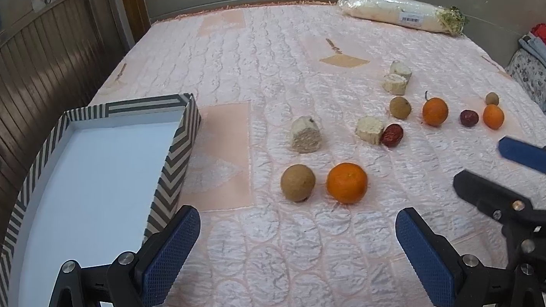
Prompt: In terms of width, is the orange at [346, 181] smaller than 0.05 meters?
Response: Yes.

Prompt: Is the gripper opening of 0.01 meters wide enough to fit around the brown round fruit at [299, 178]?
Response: No.

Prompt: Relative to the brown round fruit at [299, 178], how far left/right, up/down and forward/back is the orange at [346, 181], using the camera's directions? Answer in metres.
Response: right by 0.033, down by 0.002 and back by 0.006

